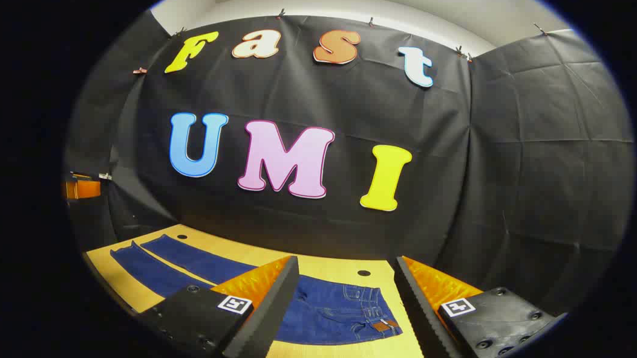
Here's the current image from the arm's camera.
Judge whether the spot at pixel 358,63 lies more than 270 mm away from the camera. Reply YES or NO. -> YES
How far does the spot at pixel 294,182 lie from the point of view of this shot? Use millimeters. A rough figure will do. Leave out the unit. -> 737
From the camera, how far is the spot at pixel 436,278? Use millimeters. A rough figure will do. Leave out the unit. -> 92
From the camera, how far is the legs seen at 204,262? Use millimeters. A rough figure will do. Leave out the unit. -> 571
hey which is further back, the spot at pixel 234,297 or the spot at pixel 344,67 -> spot at pixel 344,67
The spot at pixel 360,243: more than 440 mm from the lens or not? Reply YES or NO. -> YES
